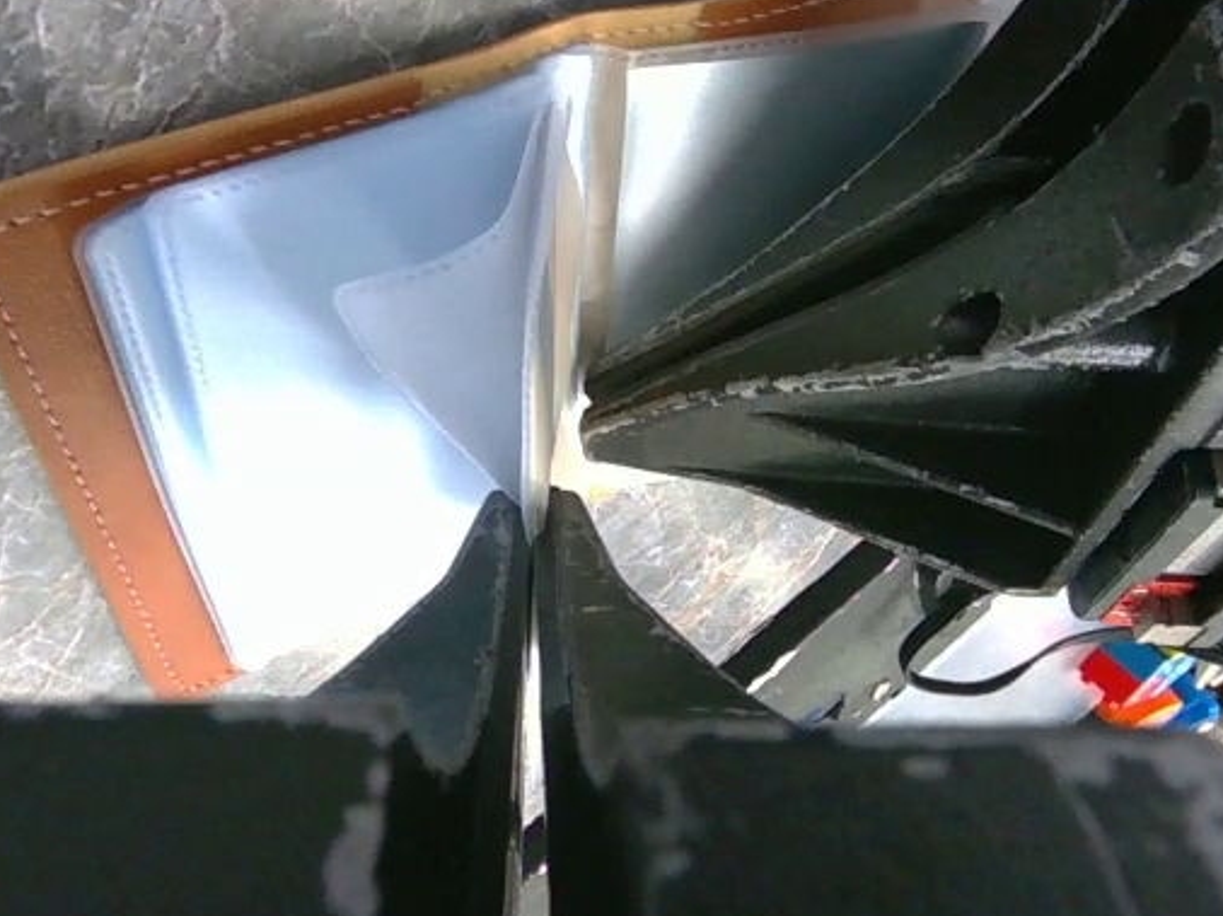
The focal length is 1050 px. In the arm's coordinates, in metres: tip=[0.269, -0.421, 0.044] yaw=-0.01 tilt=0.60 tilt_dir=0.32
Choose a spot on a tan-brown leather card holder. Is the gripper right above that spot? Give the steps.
Tan-brown leather card holder: pixel (8, 228)
Where the gripper would land: (471, 432)
Offset right in the image ≈ -0.050 m
Offset up in the image ≈ 0.047 m
Image right, in the arm's axes = (cos(yaw), sin(yaw)) = (cos(-0.01), sin(-0.01)) = (1.000, -0.010)
Image up, in the arm's axes = (-sin(yaw), cos(yaw)) = (0.010, 1.000)
Move = offset right × image right + offset up × image up = -0.050 × (1.000, -0.010) + 0.047 × (0.010, 1.000) = (-0.050, 0.048) m
New position = tip + move = (0.269, -0.421) + (-0.050, 0.048) = (0.219, -0.373) m
Length of the move = √((-0.050)² + 0.048²) = 0.069 m
Lined up (within 0.02 m)? 0.069 ≥ 0.02, so no
